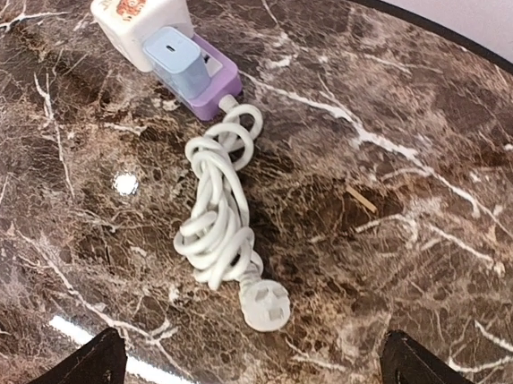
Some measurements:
Do you need to move left to be aligned with the plug at (130, 11)?
A. Yes
B. No
-> A.
How far in the gripper's pointing direction does the plug at (130, 11) lie beyond the fingertips?
A. 0.238 m
B. 0.375 m
C. 0.151 m
-> C.
